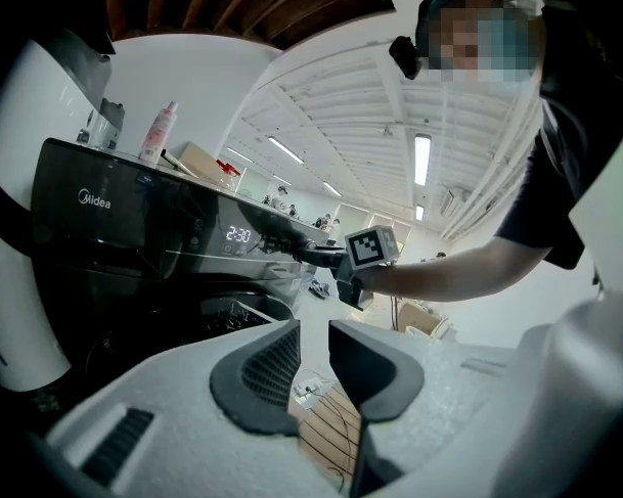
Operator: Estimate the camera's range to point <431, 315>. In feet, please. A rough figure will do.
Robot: 6 feet
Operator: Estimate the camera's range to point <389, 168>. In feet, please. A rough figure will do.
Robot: 9 feet
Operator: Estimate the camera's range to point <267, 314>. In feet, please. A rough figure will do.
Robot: 1 foot
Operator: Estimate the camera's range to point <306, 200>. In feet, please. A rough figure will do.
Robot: 17 feet
